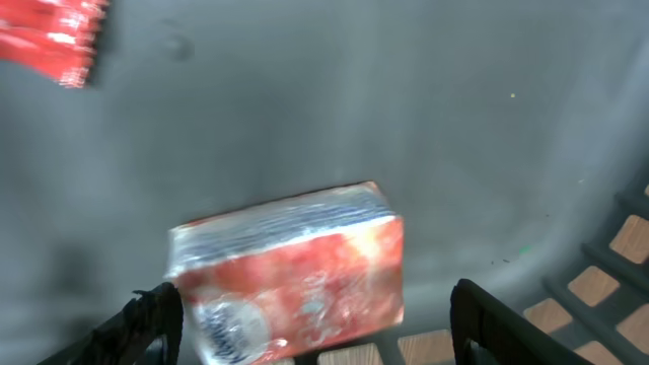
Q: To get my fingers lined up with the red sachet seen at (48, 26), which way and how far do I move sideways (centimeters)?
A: Roughly 6.2 cm left for the red sachet seen at (48, 26).
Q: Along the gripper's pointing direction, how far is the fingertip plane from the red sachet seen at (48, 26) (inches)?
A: Looks like 0.4 in.
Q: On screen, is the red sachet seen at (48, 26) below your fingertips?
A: No.
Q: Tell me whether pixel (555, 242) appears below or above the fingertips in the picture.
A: Pixel (555, 242) appears above the fingertips in the picture.
